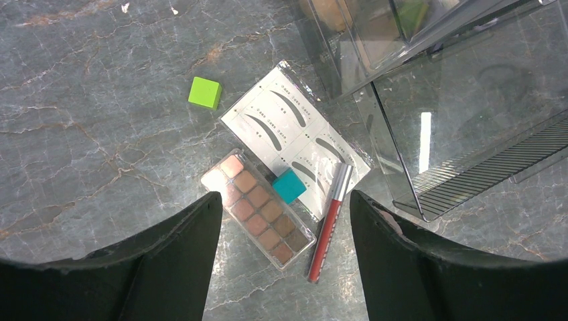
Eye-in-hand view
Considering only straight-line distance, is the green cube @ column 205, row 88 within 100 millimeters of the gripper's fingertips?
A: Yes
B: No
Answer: B
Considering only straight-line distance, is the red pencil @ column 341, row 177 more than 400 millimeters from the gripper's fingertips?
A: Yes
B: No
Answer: B
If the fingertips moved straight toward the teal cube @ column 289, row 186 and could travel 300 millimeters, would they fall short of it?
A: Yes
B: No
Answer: B
